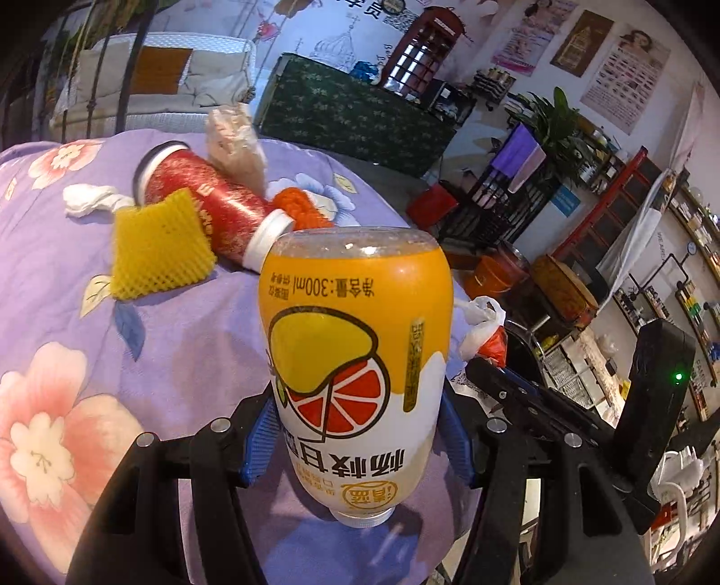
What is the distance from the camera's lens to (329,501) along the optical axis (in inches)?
3.77

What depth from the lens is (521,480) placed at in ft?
0.17

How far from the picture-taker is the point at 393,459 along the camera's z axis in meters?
0.09

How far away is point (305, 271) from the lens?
70 millimetres

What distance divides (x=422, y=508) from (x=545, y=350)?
7.024ft

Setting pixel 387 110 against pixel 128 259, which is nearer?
pixel 128 259

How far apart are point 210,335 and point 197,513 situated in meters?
0.18

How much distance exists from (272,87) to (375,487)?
2602 millimetres

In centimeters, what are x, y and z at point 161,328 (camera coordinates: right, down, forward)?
(-15.8, 2.0, 17.7)

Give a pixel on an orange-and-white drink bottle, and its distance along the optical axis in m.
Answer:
(356, 342), 0.071 m

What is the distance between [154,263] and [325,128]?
245.8 centimetres

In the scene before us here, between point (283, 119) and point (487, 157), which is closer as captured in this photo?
point (283, 119)

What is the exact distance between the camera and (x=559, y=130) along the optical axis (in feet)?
4.89

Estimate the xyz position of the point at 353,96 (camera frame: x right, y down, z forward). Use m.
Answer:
(-0.076, -1.814, 1.942)

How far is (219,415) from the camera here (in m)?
0.16

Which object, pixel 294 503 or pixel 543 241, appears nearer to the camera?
pixel 294 503

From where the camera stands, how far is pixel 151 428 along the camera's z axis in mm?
128

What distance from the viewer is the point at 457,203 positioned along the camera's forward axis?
5.605ft

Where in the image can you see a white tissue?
[90,200]
